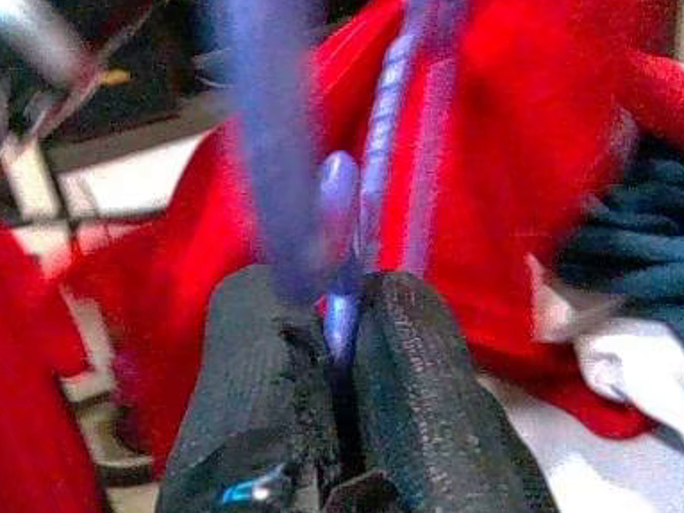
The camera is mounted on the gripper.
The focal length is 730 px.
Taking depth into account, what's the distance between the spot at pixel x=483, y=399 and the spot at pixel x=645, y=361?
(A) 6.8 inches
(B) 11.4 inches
B

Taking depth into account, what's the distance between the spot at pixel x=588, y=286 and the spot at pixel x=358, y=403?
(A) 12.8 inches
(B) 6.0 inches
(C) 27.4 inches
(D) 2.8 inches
A

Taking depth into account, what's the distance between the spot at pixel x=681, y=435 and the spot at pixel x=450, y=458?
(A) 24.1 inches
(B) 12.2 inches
B

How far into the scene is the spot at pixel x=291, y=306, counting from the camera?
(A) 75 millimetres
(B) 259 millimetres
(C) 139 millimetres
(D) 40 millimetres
A

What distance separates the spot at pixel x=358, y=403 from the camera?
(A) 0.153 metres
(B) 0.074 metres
B

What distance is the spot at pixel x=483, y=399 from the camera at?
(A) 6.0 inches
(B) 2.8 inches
B

